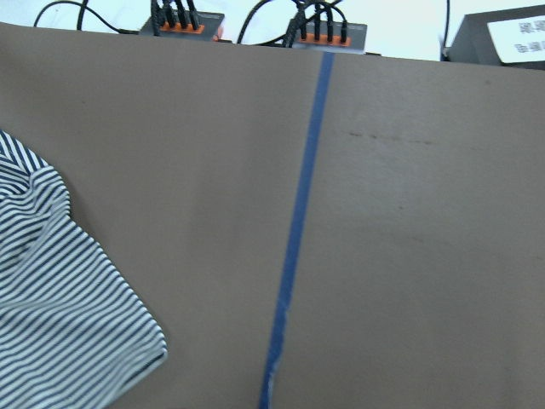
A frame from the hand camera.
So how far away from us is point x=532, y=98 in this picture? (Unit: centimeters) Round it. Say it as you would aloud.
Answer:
Thirty-two centimetres
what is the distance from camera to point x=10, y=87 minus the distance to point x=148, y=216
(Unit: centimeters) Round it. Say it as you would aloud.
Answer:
Five centimetres
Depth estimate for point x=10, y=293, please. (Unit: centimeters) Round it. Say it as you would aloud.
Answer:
Thirty-one centimetres
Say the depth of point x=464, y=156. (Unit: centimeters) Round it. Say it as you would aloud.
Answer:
Thirty-one centimetres
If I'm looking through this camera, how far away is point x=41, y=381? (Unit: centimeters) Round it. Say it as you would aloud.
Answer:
Twenty-nine centimetres
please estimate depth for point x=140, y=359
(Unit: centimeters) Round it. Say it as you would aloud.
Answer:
Twenty-nine centimetres
